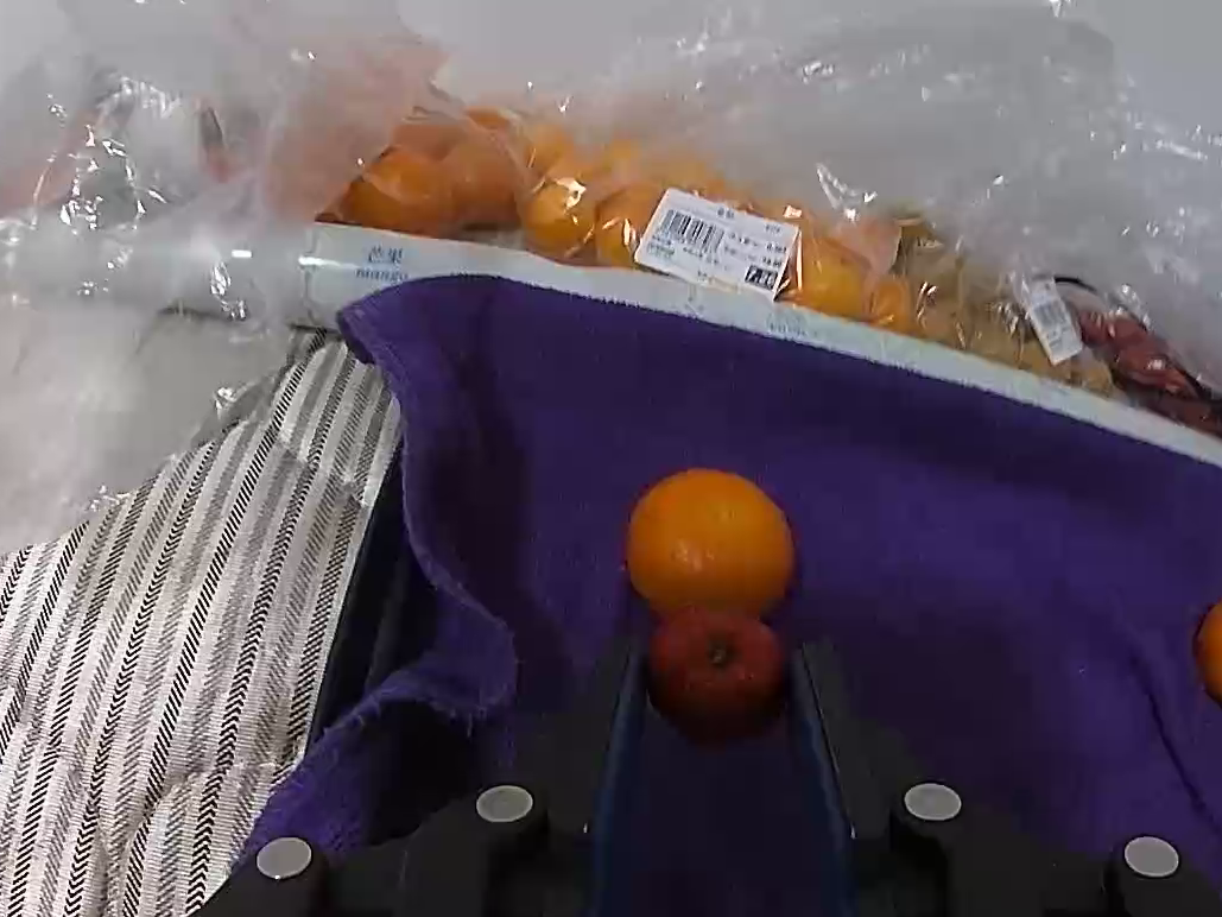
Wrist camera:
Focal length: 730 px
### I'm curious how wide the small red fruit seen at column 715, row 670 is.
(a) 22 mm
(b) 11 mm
a

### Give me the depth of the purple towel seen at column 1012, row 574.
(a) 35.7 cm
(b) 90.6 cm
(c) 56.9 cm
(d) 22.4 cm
d

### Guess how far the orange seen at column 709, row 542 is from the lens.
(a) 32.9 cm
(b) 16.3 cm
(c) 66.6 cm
b

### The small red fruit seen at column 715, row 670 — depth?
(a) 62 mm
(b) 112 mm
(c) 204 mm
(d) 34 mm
b

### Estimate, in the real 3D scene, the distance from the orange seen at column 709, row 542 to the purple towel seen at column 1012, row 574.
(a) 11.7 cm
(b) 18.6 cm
a

